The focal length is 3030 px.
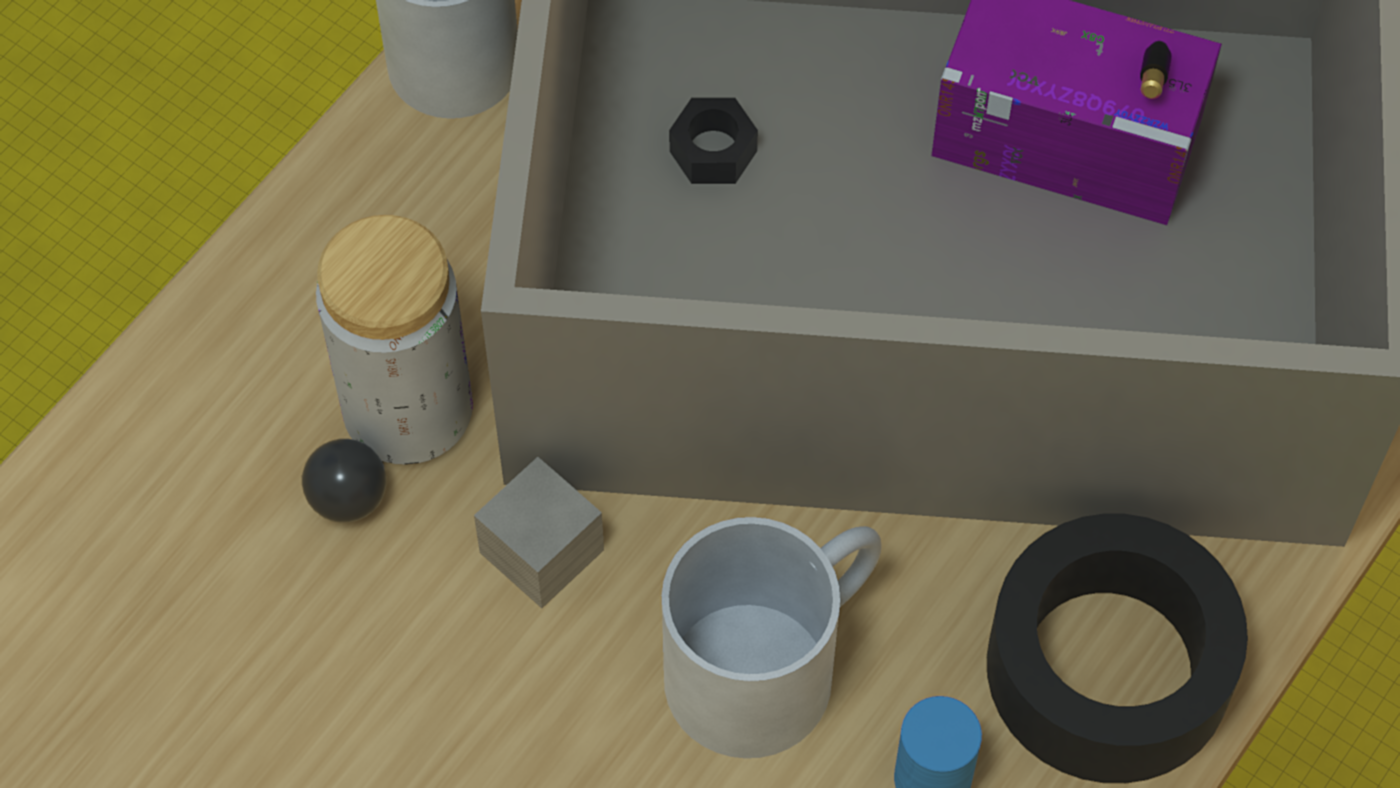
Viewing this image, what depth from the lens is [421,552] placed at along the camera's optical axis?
143.4cm

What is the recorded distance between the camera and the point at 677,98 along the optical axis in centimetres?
154.8

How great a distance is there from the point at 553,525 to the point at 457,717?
0.324 ft

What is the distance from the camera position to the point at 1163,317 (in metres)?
1.489

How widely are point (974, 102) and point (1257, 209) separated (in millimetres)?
159

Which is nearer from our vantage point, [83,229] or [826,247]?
[826,247]

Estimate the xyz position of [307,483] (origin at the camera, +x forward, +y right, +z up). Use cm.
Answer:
(141.7, -18.3, -4.2)

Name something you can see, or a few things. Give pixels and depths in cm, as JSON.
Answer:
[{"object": "block", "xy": [539, 532], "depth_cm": 139.3}, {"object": "mug", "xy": [756, 626], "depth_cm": 141.2}]

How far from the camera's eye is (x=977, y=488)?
1412 mm

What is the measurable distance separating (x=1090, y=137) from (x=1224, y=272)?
0.100 metres

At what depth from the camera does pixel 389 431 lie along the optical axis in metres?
1.418

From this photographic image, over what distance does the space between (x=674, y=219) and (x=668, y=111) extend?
6.4 cm

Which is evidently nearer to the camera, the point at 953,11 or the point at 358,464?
the point at 358,464

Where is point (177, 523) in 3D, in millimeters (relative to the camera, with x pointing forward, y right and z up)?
(1441, -248, -61)

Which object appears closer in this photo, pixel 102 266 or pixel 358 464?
pixel 358 464

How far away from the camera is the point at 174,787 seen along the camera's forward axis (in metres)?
1.379

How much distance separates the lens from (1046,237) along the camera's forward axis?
1.510 meters

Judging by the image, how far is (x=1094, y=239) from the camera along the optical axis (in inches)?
59.44
